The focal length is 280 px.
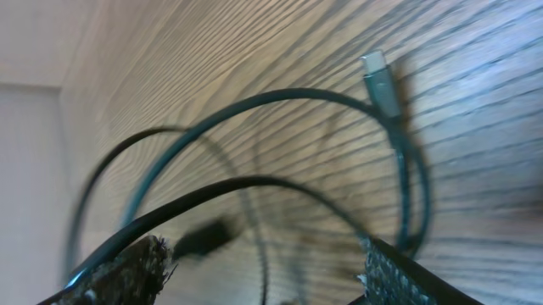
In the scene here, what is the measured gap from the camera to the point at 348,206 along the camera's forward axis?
0.15 m

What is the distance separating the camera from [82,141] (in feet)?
1.96

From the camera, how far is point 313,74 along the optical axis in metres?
0.16

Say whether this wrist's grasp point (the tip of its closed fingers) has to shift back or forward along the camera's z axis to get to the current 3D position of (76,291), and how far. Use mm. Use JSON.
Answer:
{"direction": "back", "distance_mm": 35}

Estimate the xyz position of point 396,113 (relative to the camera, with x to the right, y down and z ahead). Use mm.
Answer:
(61, -18, 131)

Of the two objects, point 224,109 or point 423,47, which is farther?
point 224,109

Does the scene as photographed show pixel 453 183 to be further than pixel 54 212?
No

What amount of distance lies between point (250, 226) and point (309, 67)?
12.6 cm

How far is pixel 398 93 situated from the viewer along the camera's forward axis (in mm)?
130

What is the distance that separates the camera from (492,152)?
10.7cm

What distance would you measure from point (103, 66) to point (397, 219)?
1.608 ft

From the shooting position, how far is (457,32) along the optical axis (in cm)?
11.2

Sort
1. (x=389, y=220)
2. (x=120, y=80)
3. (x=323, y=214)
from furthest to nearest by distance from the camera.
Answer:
(x=120, y=80) → (x=323, y=214) → (x=389, y=220)

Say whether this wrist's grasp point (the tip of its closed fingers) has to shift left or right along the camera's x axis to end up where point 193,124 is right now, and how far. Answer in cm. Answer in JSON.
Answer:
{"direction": "left", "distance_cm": 7.3}

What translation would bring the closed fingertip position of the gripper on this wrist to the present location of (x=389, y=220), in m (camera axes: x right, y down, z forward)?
(0.061, 0.000, 0.044)

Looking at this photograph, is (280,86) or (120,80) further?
(120,80)

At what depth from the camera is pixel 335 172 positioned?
0.16 metres

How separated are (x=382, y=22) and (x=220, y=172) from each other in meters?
0.17

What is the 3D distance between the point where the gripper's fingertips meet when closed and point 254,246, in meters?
0.13

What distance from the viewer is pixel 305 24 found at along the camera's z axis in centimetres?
16.4

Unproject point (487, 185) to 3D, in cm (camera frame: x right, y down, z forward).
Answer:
(8.7, 1.4, 10.9)

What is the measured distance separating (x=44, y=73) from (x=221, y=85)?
2.045 feet

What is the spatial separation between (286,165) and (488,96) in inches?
4.40

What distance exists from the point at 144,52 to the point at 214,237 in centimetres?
23.5

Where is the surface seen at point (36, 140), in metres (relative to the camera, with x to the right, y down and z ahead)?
(-0.620, -0.029, 0.728)

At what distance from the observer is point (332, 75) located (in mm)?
154

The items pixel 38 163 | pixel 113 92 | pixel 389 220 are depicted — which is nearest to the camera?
pixel 389 220
